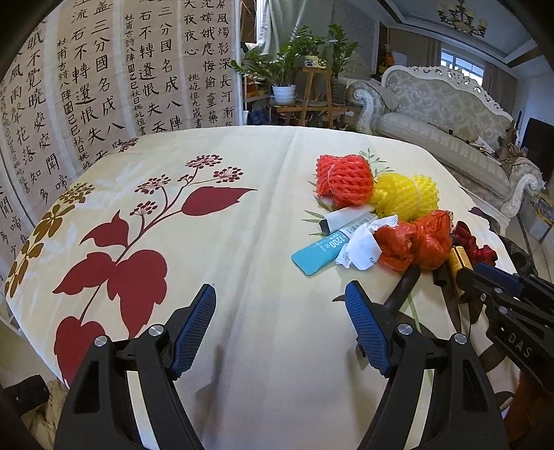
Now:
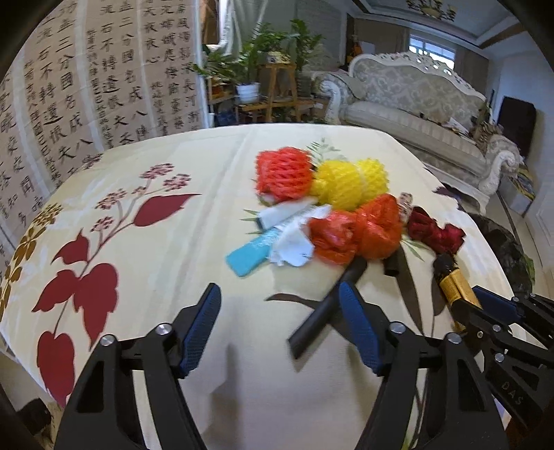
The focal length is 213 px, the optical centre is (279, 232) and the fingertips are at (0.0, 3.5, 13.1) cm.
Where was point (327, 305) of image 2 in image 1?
[390, 308]
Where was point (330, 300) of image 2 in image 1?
[391, 304]
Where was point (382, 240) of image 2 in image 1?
[438, 252]
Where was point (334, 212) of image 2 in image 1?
[399, 222]
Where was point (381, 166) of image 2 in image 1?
[433, 184]
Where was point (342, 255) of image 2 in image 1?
[401, 262]
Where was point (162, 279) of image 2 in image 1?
[221, 272]
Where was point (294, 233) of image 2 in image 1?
[365, 238]
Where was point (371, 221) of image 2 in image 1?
[428, 234]
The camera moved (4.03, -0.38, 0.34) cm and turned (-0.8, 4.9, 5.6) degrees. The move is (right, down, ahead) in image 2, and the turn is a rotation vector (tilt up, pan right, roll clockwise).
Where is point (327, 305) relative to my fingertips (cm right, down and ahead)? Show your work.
Same point in image 1: (390, 308)
Lens distortion: too large to triangulate
Depth by eye ≈ 13.4 cm
Right of the camera ≈ 3.2 cm
Down from the camera ≈ 4.9 cm
From the fingertips = (right, down, depth) - fingertips = (3.2, 4.9, 13.4) - (0.0, 3.5, 13.1) = (3.2, 1.4, 0.3) cm
Is that point where the fingertips would close? maybe
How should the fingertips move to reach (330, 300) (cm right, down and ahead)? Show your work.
Same point in image 1: (391, 304)
Lens distortion: too large to triangulate
Depth by eye ≈ 13.7 cm
Right of the camera ≈ 3.4 cm
Down from the camera ≈ 4.6 cm
From the fingertips = (right, down, depth) - fingertips = (3.4, 4.6, 13.7) - (0.0, 3.5, 13.1) = (3.4, 1.1, 0.6) cm
Is that point where the fingertips would close? maybe
